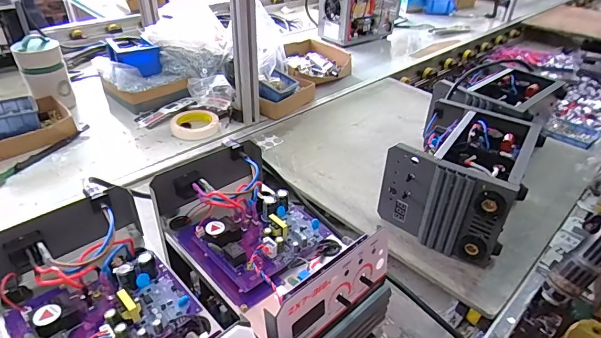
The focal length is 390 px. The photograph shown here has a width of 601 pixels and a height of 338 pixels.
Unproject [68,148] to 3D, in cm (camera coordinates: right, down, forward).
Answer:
(-48.6, -4.4, 81.0)

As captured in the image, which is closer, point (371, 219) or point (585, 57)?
point (371, 219)

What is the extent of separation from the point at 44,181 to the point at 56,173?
2.4 cm

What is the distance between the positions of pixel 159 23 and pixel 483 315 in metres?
1.029

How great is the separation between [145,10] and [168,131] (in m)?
0.420

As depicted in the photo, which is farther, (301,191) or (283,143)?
(283,143)

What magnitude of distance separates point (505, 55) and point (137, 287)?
4.984 ft

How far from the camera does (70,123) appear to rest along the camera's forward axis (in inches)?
32.85

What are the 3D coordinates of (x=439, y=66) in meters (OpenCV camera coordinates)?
(0.497, -0.366, 1.375)

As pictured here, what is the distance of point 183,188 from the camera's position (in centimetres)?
44.8

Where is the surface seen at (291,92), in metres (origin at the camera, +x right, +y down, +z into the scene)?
(-0.021, -0.190, 0.953)

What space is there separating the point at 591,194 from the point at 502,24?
1207 mm

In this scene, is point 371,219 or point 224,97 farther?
point 224,97

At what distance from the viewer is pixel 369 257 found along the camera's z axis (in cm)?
37.3

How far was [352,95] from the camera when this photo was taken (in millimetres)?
1060

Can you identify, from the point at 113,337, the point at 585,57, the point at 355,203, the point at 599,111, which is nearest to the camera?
the point at 113,337

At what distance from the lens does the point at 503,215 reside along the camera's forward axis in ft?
1.744

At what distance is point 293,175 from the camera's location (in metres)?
0.768

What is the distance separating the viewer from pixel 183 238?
1.452 ft

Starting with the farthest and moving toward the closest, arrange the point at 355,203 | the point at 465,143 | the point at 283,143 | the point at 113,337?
the point at 283,143, the point at 355,203, the point at 465,143, the point at 113,337

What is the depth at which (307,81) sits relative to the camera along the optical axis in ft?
3.372

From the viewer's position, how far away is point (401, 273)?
66.6 centimetres

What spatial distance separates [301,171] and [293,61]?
0.572 meters
